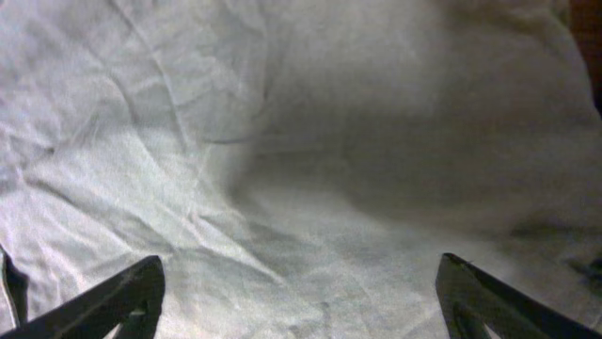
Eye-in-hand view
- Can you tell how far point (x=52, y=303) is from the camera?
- around 153 mm
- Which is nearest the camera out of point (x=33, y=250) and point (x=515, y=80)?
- point (x=515, y=80)
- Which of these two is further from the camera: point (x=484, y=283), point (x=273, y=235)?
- point (x=273, y=235)
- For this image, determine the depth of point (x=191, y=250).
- around 145 mm
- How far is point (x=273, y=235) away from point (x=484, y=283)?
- around 87 mm
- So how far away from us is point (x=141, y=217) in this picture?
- around 146 mm
